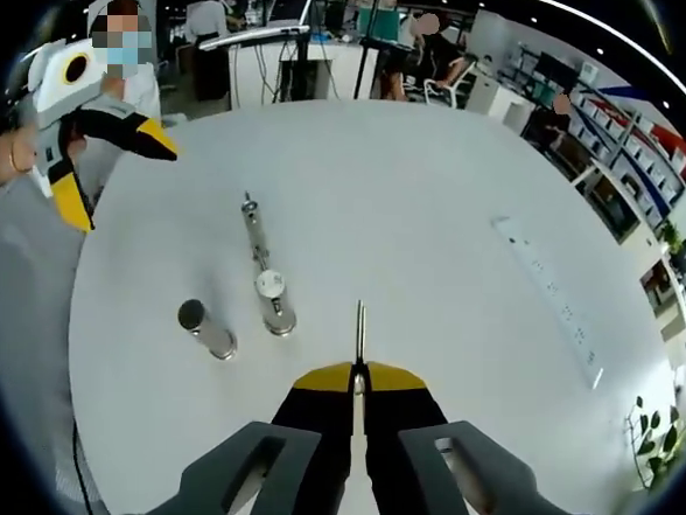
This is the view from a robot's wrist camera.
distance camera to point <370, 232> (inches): 10.4
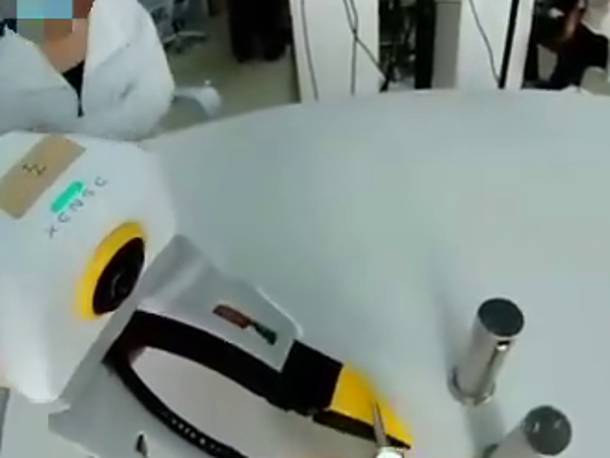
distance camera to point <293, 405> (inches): 5.4
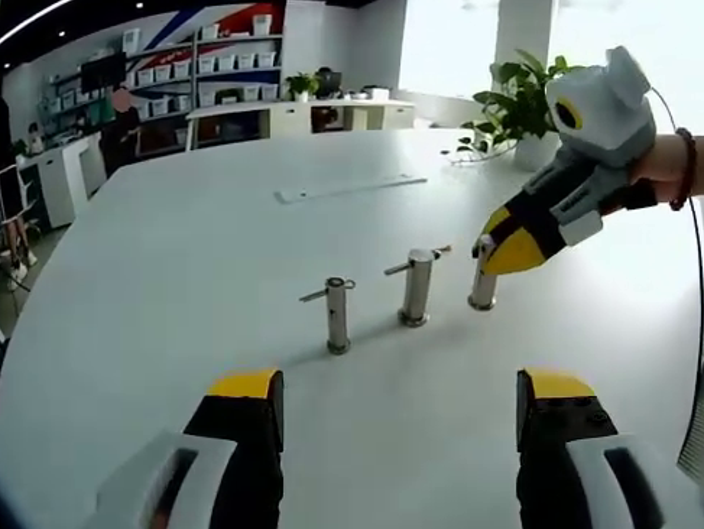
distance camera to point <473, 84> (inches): 109.4
